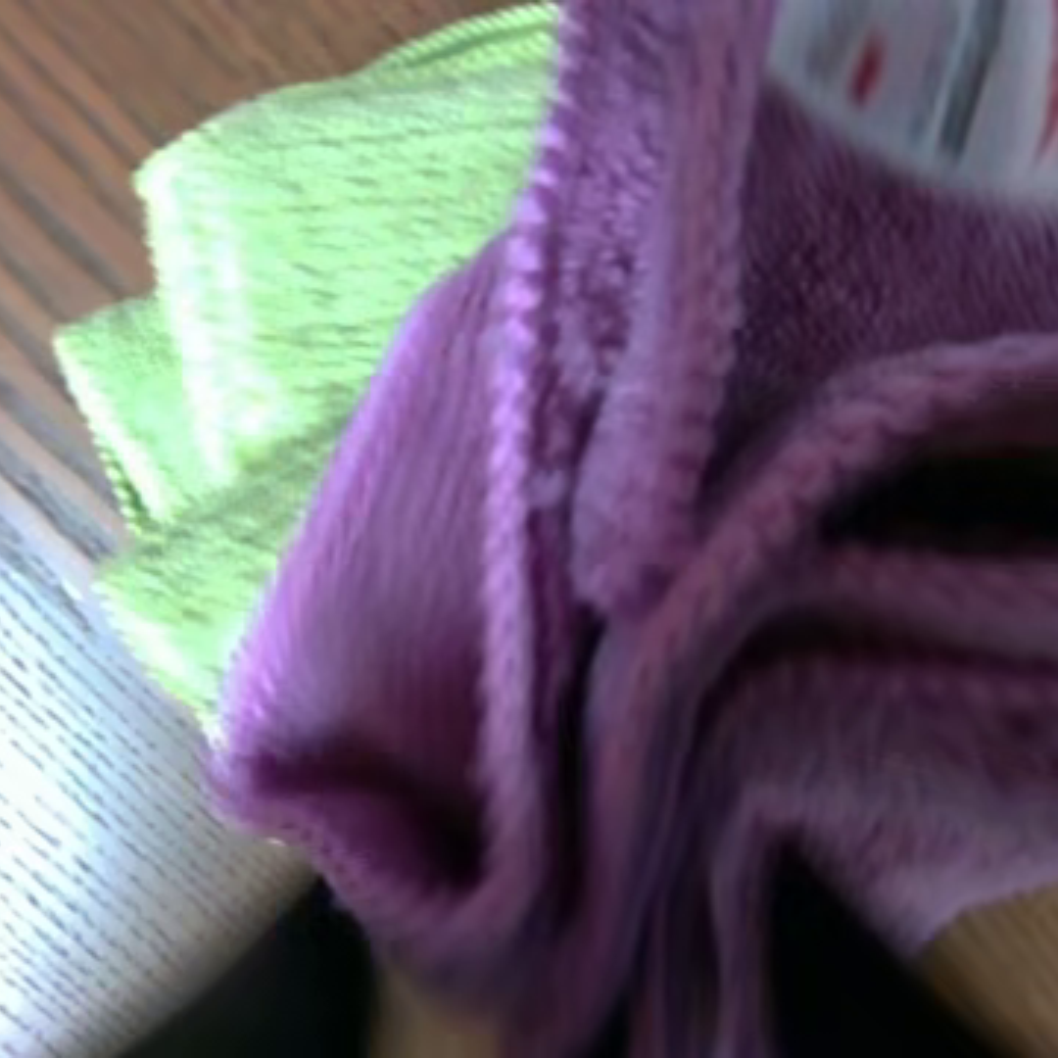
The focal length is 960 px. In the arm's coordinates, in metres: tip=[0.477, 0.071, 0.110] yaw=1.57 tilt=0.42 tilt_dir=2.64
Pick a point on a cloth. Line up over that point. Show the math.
Cloth: pixel (327, 195)
Where the gripper would land: (447, 637)
Gap right in the picture ≈ -0.022 m
Gap up in the picture ≈ 0.077 m
Picture right, in the arm's axes = (cos(yaw), sin(yaw)) = (cos(1.57), sin(1.57)) = (0.001, 1.000)
Picture up, in the arm's axes = (-sin(yaw), cos(yaw)) = (-1.000, 0.001)
Move = gap right × picture right + gap up × picture up = -0.022 × (0.001, 1.000) + 0.077 × (-1.000, 0.001) = (-0.077, -0.022) m
Target = tip + move = (0.477, 0.071) + (-0.077, -0.022) = (0.400, 0.049) m
Length of the move = √((-0.077)² + (-0.022)²) = 0.080 m
Lined up before the move (within 0.02 m)? 0.080 ≥ 0.02, so no
